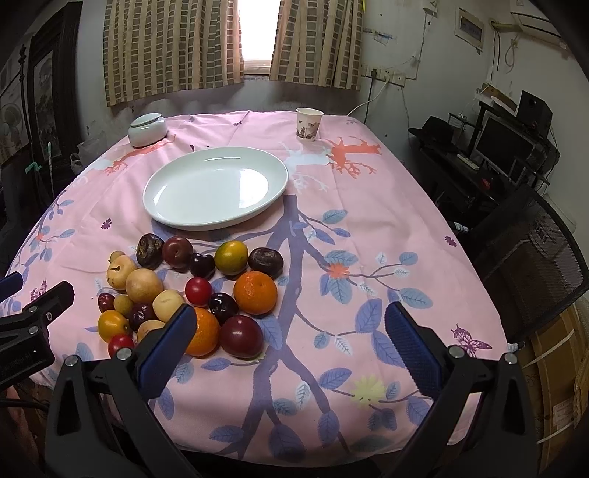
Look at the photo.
The estimated distance from the orange near 255,293 to the spot at 170,101 is 139.5 centimetres.
The estimated distance from the spot at 285,118 to the dark red plum near 242,336 is 72.0 centimetres.
The estimated distance from the spot at 363,192 to the spot at 341,285 is 20.8 centimetres.
The estimated distance from the spot at 217,305 to the spot at 284,53 is 117.5 centimetres.
The dark red plum near 242,336 is at a depth of 17.8 centimetres.
In this image, the depth of the orange near 255,293 is roughly 21.3 centimetres.
Between the spot at 170,101 and the spot at 285,118, the one that comes first in depth is the spot at 285,118.
In this image, the depth of the spot at 375,319 is roughly 22.0 centimetres.
